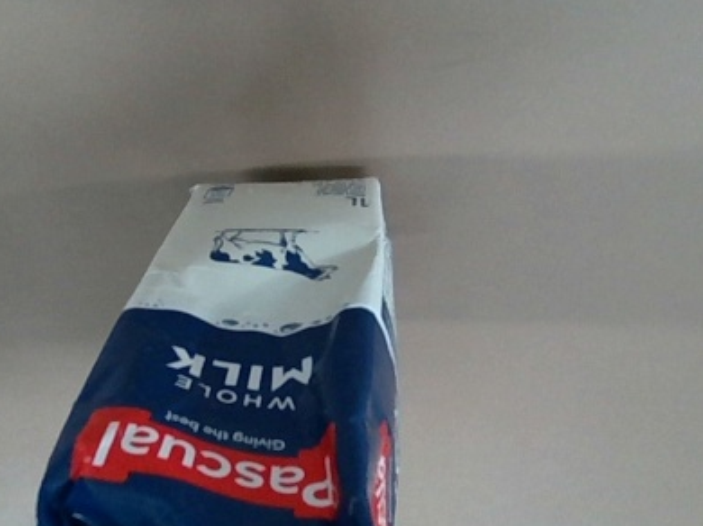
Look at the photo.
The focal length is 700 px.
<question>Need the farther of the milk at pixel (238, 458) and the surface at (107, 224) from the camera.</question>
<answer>The surface at (107, 224).</answer>
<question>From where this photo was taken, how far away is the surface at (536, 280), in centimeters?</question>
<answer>Roughly 31.7 centimeters.</answer>
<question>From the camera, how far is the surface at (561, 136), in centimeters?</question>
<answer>Roughly 28.4 centimeters.</answer>
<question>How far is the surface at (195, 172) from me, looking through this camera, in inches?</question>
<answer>Roughly 11.7 inches.</answer>
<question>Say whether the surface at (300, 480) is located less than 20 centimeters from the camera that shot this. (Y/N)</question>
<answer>Y.</answer>
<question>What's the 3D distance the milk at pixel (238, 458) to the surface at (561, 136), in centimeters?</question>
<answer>Roughly 20.9 centimeters.</answer>
